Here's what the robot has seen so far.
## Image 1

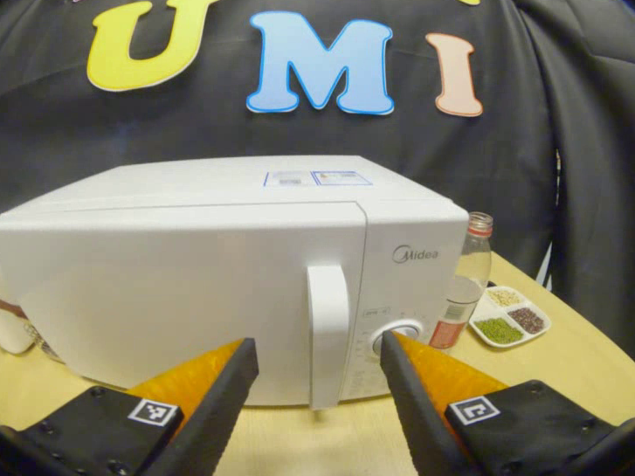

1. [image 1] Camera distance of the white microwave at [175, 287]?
16.5 cm
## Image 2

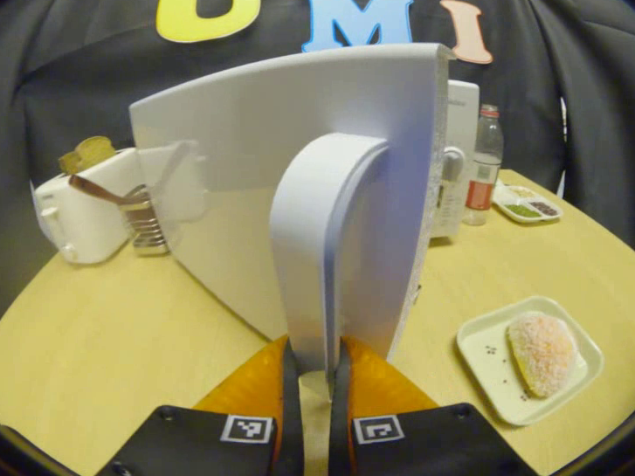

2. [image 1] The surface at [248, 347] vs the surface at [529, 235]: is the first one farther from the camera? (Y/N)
N
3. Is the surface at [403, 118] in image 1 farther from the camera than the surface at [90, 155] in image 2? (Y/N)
Y
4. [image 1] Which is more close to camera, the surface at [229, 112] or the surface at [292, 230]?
the surface at [292, 230]
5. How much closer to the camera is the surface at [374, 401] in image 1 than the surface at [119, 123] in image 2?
29.3 cm
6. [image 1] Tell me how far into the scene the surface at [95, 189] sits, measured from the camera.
21.2 cm
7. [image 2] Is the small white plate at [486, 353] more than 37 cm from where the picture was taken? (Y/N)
N
